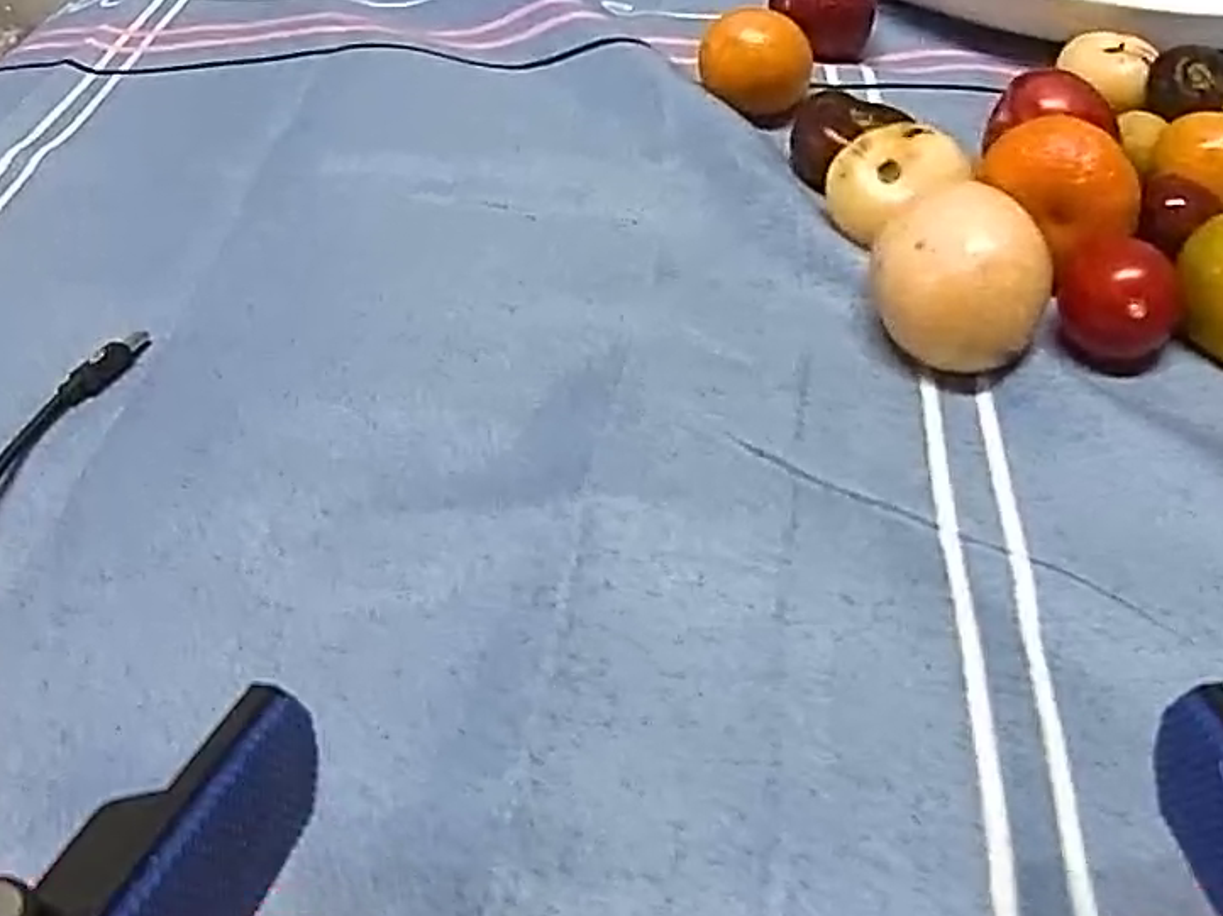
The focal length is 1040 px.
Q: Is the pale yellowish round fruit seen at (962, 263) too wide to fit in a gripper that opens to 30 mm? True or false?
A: True.
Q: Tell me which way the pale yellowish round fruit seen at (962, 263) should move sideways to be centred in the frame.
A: left
